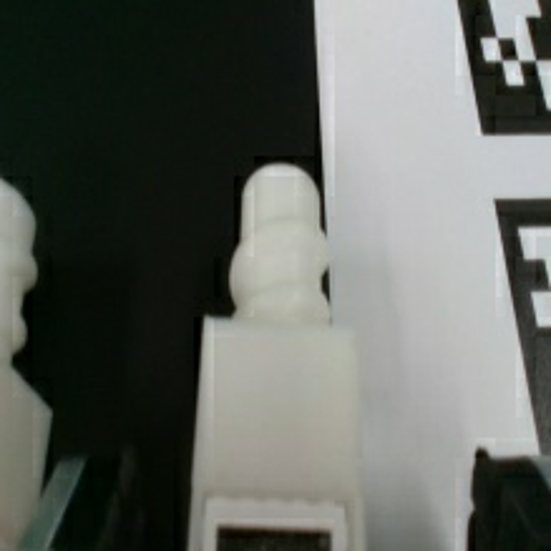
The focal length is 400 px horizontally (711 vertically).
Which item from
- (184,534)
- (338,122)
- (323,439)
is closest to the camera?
(323,439)

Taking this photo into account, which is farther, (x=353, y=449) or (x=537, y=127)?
(x=537, y=127)

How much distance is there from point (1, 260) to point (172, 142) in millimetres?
51

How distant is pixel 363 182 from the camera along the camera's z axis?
0.12 meters

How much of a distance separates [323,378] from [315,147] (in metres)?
0.06

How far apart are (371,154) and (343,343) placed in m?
0.06

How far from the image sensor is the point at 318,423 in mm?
74

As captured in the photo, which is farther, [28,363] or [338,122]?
[338,122]

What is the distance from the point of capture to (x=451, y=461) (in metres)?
0.10

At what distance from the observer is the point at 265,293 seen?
85 mm

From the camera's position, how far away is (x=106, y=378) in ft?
0.35

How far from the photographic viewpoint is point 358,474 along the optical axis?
0.237 feet

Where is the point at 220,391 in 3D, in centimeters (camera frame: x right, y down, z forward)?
(-1.0, 1.2, 7.5)

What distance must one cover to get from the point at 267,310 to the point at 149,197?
54mm

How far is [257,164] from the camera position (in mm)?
124

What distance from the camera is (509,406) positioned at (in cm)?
10.5

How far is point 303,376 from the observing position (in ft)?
0.25

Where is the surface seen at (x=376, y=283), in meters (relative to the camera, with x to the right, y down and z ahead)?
(0.029, 0.001, 0.114)

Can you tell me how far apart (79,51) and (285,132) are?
0.237 ft

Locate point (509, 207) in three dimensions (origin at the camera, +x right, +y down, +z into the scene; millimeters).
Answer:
(71, -12, 121)

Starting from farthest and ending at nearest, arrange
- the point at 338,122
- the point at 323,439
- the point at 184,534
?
the point at 338,122
the point at 184,534
the point at 323,439

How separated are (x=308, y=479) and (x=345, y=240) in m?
0.06

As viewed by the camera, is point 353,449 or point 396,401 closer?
point 353,449
